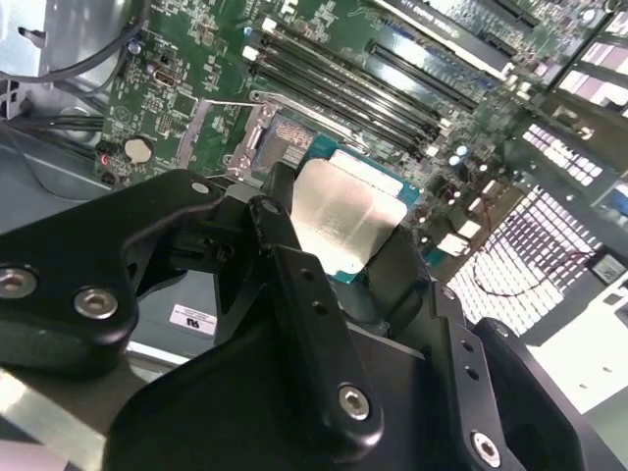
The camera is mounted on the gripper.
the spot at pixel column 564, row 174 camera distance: 24.2 centimetres
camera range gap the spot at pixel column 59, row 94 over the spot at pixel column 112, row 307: 23.8 centimetres
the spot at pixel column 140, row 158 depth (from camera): 30.6 centimetres
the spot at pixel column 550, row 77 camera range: 28.0 centimetres
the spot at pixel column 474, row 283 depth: 31.0 centimetres
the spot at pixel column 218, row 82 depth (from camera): 28.1 centimetres
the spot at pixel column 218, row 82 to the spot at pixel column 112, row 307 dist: 25.4 centimetres
